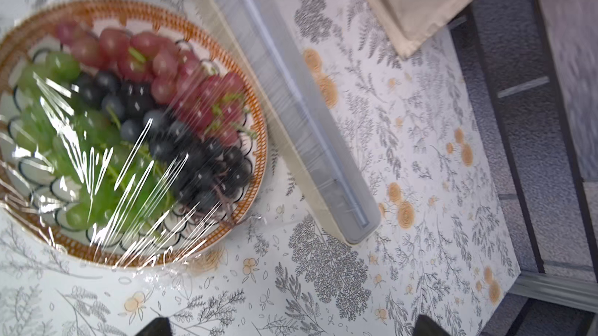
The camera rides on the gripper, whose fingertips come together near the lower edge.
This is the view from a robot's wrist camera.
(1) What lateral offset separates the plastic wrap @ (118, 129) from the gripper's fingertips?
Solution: Looks like 13.5 centimeters left.
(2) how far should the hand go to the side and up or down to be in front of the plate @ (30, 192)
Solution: 18.4 centimeters left and 0.8 centimeters up, roughly.
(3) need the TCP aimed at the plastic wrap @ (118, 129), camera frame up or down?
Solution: Nudge it up.
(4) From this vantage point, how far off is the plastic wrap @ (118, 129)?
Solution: Somewhere near 19.4 centimeters.
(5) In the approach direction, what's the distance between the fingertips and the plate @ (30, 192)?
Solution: That'd be 9.2 centimeters.
